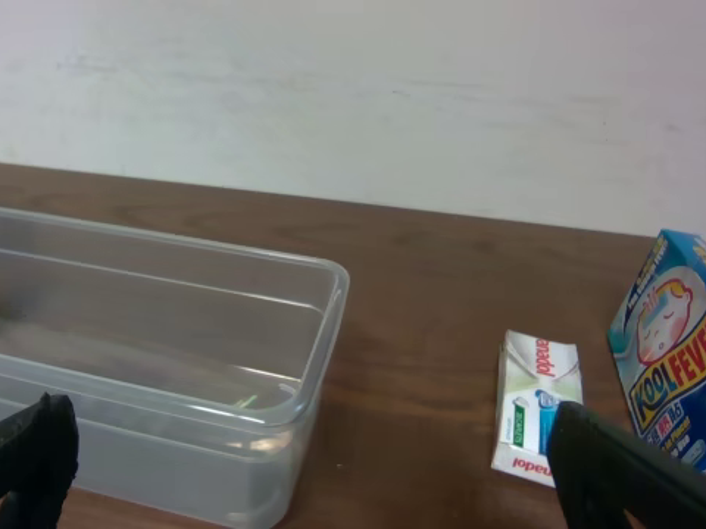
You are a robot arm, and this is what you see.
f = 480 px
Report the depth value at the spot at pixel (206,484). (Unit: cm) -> ~22.3 cm
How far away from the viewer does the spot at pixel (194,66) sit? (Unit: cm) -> ~56.0 cm
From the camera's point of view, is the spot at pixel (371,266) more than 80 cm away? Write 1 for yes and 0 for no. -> 0
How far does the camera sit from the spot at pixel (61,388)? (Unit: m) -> ~0.201 m
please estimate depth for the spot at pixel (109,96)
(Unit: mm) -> ~589 mm
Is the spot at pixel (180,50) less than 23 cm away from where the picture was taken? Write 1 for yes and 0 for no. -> 0
